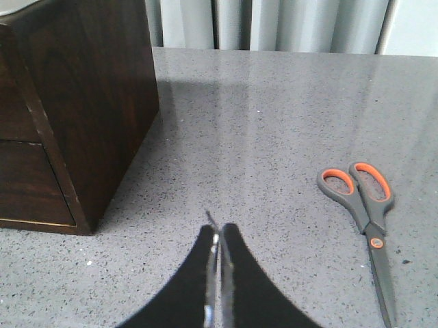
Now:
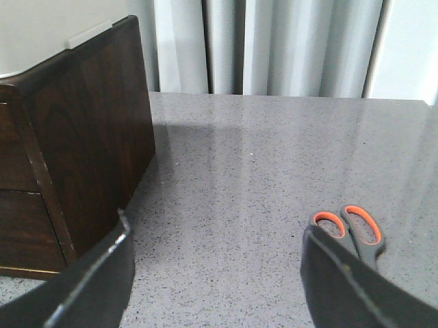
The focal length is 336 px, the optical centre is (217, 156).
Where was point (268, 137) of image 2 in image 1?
[276, 94]
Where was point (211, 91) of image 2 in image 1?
[217, 47]
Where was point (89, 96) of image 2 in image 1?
[89, 43]
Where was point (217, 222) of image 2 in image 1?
[223, 178]
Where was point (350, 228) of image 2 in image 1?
[358, 185]
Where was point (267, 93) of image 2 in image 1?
[276, 49]
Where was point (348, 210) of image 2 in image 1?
[357, 168]
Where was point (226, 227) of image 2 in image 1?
[232, 183]
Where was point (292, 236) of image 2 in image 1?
[299, 192]
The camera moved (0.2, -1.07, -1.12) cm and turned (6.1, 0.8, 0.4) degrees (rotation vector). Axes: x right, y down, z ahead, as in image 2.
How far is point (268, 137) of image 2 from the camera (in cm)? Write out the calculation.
Match in image 1: (276, 94)
Lens distortion: small
With the camera's turn undone = (276, 94) rotated by (-6.1, -0.8, -0.4) degrees = (270, 130)
Parallax in y = 130 − 137 = -7 px, too small to triangulate
Depth by eye ≈ 58.1 cm
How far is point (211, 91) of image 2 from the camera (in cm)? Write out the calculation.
Match in image 1: (217, 47)
Lens distortion: small
With the camera's turn undone = (217, 47) rotated by (-6.1, -0.8, -0.4) degrees = (212, 85)
Parallax in y = 85 − 91 = -6 px, too small to triangulate
Depth by eye ≈ 75.6 cm
